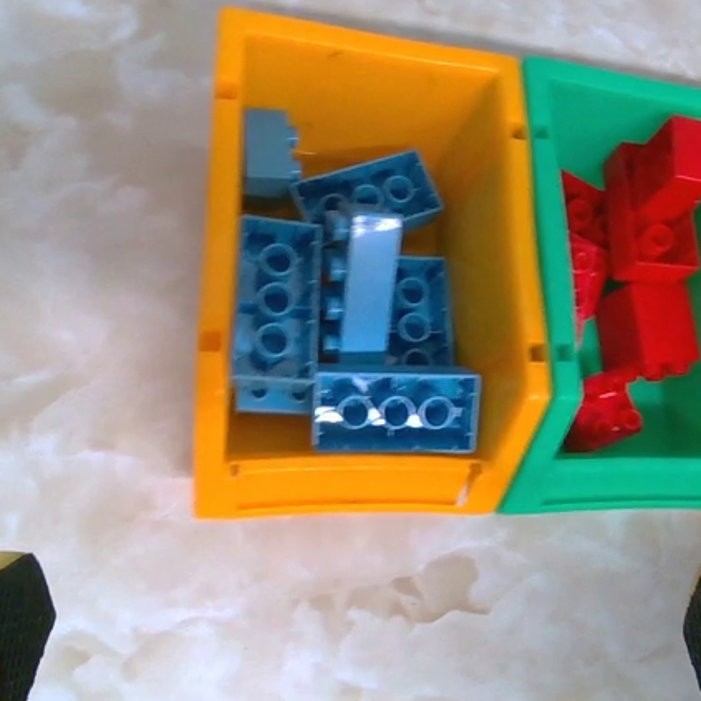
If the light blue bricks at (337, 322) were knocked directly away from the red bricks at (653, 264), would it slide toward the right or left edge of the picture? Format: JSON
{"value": "left"}
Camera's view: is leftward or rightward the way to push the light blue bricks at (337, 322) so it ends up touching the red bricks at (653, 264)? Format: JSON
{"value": "rightward"}
